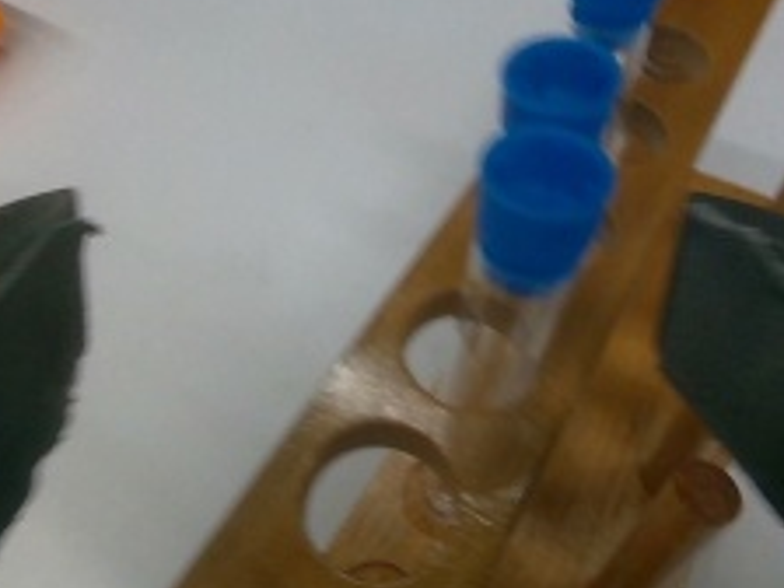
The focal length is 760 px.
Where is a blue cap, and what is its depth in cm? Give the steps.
Position in the image: (547, 169)
Edges: (546, 131), (546, 288)
Size in pixels = 288 - 131 = 157 px
Real size ≈ 2.0 cm
Depth = focal length · real size / size in pixels = 760 · 2.0 / 157 = 9.7 cm
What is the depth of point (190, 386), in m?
0.217
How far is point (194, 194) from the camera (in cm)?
26.9
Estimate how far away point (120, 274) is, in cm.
24.7
